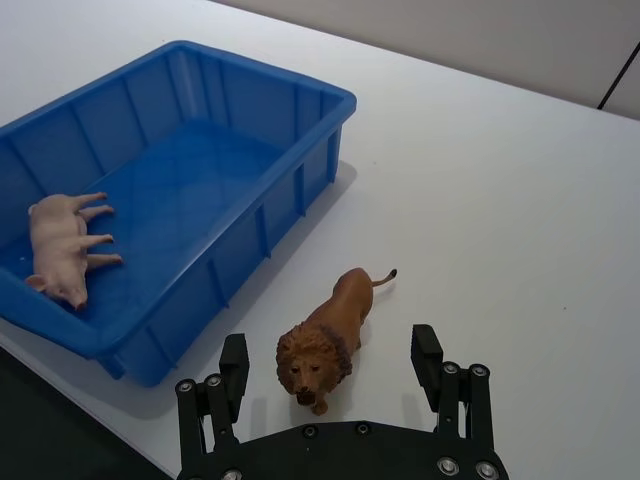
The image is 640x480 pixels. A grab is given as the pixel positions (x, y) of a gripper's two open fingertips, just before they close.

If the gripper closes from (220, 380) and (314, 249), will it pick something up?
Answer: No

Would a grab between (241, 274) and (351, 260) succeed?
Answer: No

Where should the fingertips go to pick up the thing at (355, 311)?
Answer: [[288, 312], [377, 360]]

